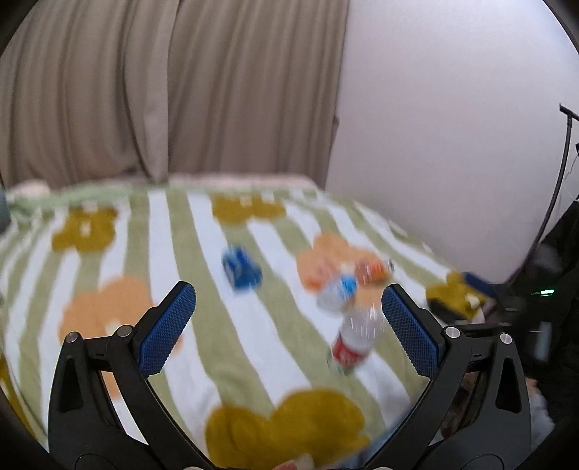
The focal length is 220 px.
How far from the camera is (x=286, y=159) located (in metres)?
1.213

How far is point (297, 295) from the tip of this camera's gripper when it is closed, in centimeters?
34.0

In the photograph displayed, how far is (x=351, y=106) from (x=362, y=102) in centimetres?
8.3

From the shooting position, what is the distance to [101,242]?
466mm

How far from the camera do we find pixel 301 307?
0.421 m

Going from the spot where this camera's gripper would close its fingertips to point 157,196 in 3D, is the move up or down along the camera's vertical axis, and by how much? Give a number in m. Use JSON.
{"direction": "up", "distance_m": 0.144}

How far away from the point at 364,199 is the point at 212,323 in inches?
36.82

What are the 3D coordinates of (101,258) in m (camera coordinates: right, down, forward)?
(-0.480, 0.081, 0.416)

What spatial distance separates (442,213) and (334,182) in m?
0.656

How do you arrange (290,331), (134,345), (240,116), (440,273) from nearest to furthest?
1. (134,345)
2. (290,331)
3. (440,273)
4. (240,116)

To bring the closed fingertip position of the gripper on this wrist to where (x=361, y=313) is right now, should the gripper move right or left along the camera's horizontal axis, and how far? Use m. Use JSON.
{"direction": "right", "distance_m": 0.098}

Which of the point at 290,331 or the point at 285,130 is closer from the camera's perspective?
the point at 290,331

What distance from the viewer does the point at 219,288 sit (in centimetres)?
43.2

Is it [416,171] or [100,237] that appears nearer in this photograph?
[100,237]

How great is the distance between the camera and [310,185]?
49.29 inches

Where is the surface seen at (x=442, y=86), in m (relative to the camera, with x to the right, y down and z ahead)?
(0.599, -0.551, 0.590)

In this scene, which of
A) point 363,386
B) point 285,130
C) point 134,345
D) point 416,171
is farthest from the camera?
point 285,130

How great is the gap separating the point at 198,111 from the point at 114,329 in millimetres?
942

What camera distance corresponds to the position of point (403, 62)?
69.9 cm

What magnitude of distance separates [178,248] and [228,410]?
0.419 meters

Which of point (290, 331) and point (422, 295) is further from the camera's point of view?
point (422, 295)

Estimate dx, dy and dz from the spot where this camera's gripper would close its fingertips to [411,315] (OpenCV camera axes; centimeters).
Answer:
(5.3, 0.4, -5.0)

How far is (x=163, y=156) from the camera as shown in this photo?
0.708 m

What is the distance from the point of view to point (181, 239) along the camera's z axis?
1.828 ft

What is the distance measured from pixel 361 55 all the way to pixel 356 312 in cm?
122.2

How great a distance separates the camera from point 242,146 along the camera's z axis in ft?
3.478

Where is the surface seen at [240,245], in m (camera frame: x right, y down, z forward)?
(-0.128, 0.049, 0.578)
